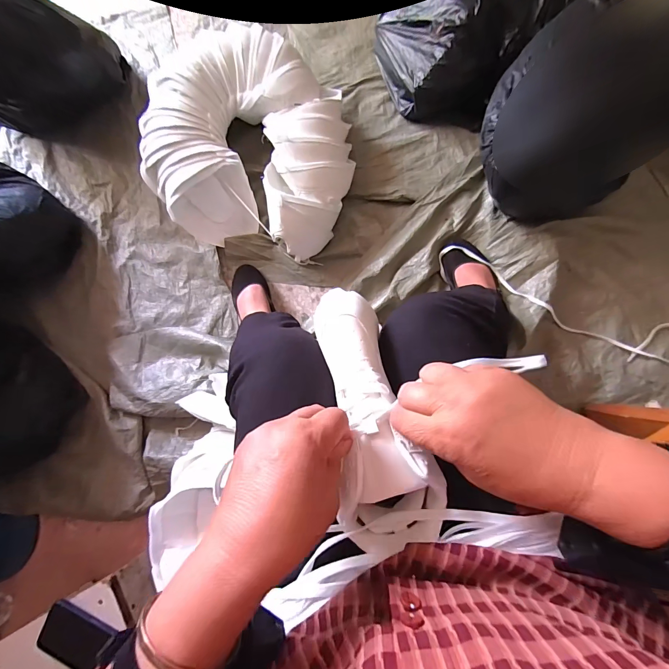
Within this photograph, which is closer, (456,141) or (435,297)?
(435,297)

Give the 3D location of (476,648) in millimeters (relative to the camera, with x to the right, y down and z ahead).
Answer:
(75, 165, 180)

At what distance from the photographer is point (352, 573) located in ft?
0.918

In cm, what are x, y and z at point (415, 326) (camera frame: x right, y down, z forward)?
(8.2, -0.8, 34.6)

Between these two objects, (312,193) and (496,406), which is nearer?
(496,406)

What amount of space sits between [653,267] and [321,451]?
92.6cm

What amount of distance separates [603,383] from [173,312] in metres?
1.003

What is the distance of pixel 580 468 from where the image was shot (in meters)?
0.206

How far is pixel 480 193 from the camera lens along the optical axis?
2.561 ft

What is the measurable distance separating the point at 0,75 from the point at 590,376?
4.691 ft

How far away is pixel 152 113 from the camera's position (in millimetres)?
755

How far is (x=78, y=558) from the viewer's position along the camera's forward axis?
2.696 feet

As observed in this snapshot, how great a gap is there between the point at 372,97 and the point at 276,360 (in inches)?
33.42

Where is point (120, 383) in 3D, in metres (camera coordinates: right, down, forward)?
(-0.507, 0.117, 0.810)

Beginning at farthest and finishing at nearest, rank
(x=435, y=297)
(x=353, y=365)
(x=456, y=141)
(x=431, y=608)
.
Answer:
(x=456, y=141) → (x=435, y=297) → (x=353, y=365) → (x=431, y=608)

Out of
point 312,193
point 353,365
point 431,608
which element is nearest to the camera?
point 431,608

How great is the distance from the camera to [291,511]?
208mm

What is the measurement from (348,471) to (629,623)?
0.240 m

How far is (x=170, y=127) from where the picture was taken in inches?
29.69

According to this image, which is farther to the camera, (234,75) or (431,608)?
(234,75)

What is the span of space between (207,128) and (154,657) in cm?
87.5

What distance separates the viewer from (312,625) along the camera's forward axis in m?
0.268

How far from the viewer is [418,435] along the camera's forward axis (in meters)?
0.242
